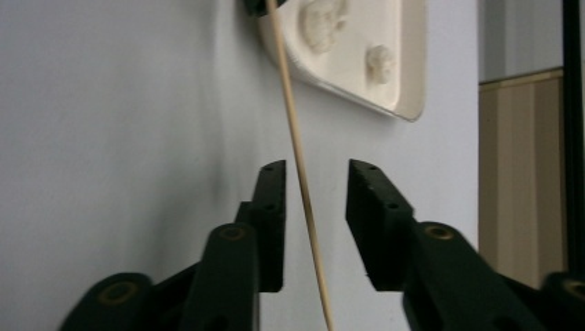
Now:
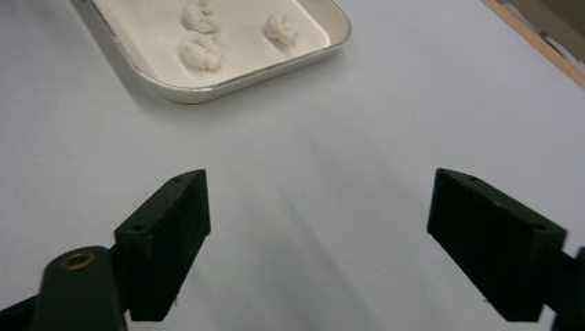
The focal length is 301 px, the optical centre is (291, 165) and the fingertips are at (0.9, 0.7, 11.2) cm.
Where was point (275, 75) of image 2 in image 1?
[349, 100]
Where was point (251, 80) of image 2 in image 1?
[333, 92]
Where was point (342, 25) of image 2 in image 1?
[417, 104]
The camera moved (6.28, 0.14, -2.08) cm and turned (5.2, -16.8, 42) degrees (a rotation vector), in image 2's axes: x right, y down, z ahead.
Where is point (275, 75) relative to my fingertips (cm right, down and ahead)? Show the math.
Same point in image 1: (349, 100)
Lens distortion: small
Corrected for the turn = (349, 100) rotated by (-5.2, 16.8, -42) degrees = (383, 67)
Shift in x = 383 - 275 = 108 px
Pixels from centre = 383 - 291 = 92 px
Depth = (focal length * move right - pixels from centre * move ahead) / shift = (301 * 6.28 - 92 * (-2.08)) / 108 = (1890.28 - (-191.36)) / 108 = 2081.64 / 108 = 19.3 cm
Right of the camera = (x - centre x) * depth / focal length = (275 - 291) * 19.3 / 301 = -1.0 cm
Down from the camera = (y - centre y) * depth / focal length = (75 - 165) * 19.3 / 301 = -5.8 cm
Offset = (right, down, depth) - fingertips = (-1.0, -5.8, 19.3) - (0.9, 0.7, 11.2) = (-1.9, -6.5, 8.1) cm
Would closing now pinch that exact spot? no
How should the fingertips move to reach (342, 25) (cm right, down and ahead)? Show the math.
Same point in image 1: (417, 104)
Lens distortion: small
Corrected for the turn = (417, 104) rotated by (-5.2, 16.8, -42) degrees = (445, 13)
Shift in x = 445 - 342 = 103 px
Pixels from centre = 445 - 291 = 154 px
Depth = (focal length * move right - pixels from centre * move ahead) / shift = (301 * 6.28 - 154 * (-2.08)) / 103 = (1890.28 - (-320.32)) / 103 = 2210.6 / 103 = 21.5 cm
Right of the camera = (x - centre x) * depth / focal length = (342 - 291) * 21.5 / 301 = 3.6 cm
Down from the camera = (y - centre y) * depth / focal length = (25 - 165) * 21.5 / 301 = -10.0 cm
Offset = (right, down, depth) - fingertips = (3.6, -10.0, 21.5) - (0.9, 0.7, 11.2) = (2.7, -10.7, 10.3) cm
Would closing now pinch that exact spot? no
